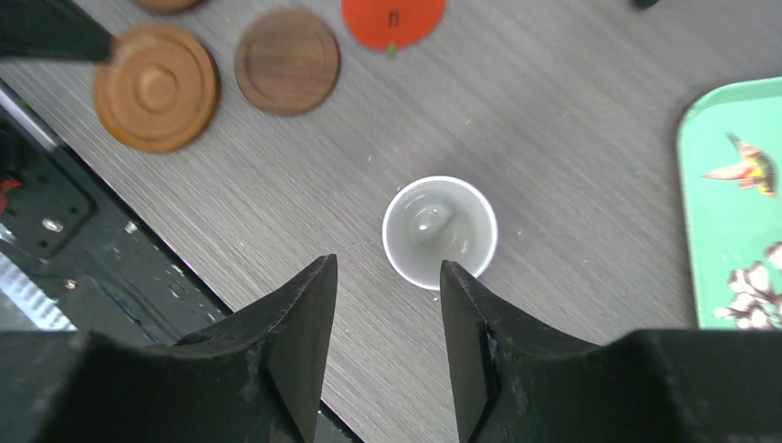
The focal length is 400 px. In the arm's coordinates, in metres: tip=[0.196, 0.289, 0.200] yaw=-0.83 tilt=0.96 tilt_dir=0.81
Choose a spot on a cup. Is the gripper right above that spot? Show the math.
Cup: pixel (438, 221)
Going straight down, the gripper lands at: (402, 262)
Error right in the picture ≈ 0.024 m
Error up in the picture ≈ 0.032 m
Picture right, in the arm's axes = (cos(yaw), sin(yaw)) = (cos(-0.83), sin(-0.83)) = (0.675, -0.738)
Picture up, in the arm's axes = (-sin(yaw), cos(yaw)) = (0.738, 0.675)
Move = error right × picture right + error up × picture up = 0.024 × (0.675, -0.738) + 0.032 × (0.738, 0.675) = (0.040, 0.004) m
Goal = tip + move = (0.196, 0.289) + (0.040, 0.004) = (0.236, 0.293) m
Distance to move = √(0.040² + 0.004²) = 0.040 m
Lined up (within 0.02 m)? 0.040 ≥ 0.02, so no
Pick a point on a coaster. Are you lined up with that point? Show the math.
Coaster: pixel (156, 83)
Going straight down, the gripper lands at: (402, 262)
Error right in the picture ≈ -0.216 m
Error up in the picture ≈ 0.150 m
Picture right, in the arm's axes = (cos(yaw), sin(yaw)) = (cos(-0.83), sin(-0.83)) = (0.675, -0.738)
Picture up, in the arm's axes = (-sin(yaw), cos(yaw)) = (0.738, 0.675)
Move = error right × picture right + error up × picture up = -0.216 × (0.675, -0.738) + 0.150 × (0.738, 0.675) = (-0.035, 0.261) m
Goal = tip + move = (0.196, 0.289) + (-0.035, 0.261) = (0.161, 0.550) m
Distance to move = √((-0.035)² + 0.261²) = 0.263 m
Lined up (within 0.02 m)? 0.263 ≥ 0.02, so no
